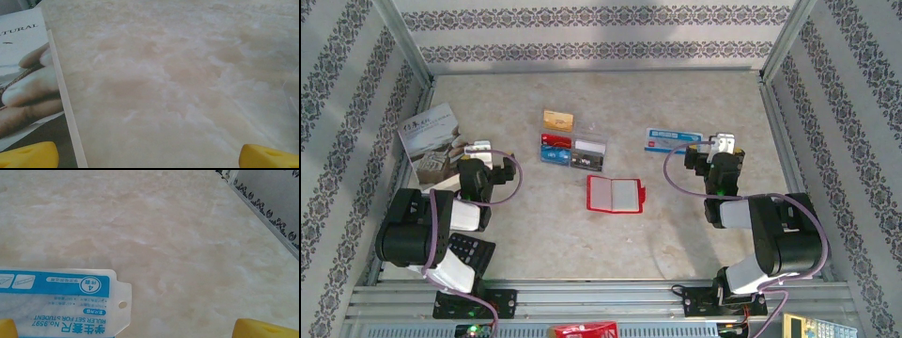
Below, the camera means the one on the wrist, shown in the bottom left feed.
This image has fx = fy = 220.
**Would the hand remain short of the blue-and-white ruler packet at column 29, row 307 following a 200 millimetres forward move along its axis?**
No.

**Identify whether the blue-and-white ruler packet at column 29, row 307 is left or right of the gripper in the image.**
Left.

